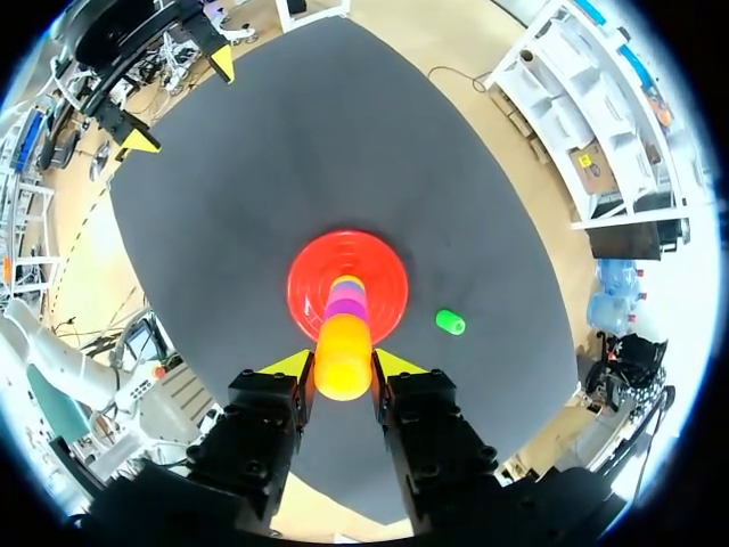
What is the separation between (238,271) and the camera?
1.122 feet

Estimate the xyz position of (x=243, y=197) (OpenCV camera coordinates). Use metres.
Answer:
(-0.167, -0.106, 0.338)

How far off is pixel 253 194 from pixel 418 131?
28.5 cm

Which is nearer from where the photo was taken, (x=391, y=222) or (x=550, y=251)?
(x=391, y=222)

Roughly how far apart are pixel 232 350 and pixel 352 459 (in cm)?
31.2

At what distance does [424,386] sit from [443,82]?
1608 millimetres

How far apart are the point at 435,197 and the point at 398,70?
26.8 centimetres

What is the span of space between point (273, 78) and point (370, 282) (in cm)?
40.8

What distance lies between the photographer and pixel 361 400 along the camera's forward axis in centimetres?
35.6

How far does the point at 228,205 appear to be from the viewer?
13.28 inches

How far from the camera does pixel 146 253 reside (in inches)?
13.16

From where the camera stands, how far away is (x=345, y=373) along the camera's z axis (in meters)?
0.10

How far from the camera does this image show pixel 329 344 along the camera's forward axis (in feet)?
0.38

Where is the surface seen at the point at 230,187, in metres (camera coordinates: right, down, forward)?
(-0.191, -0.125, 0.336)

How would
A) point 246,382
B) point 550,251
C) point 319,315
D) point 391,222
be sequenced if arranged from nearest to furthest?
1. point 246,382
2. point 319,315
3. point 391,222
4. point 550,251

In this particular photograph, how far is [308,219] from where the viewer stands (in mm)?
343

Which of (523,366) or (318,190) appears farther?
(523,366)

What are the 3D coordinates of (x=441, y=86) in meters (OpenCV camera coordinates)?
(0.541, -1.075, 1.064)

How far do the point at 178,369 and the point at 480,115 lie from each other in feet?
5.92

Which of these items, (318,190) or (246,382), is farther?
(318,190)

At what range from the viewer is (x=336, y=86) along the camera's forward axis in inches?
13.19

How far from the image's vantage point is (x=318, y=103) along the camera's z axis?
336mm

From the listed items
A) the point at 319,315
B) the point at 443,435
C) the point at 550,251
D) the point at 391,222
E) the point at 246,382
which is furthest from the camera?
the point at 550,251
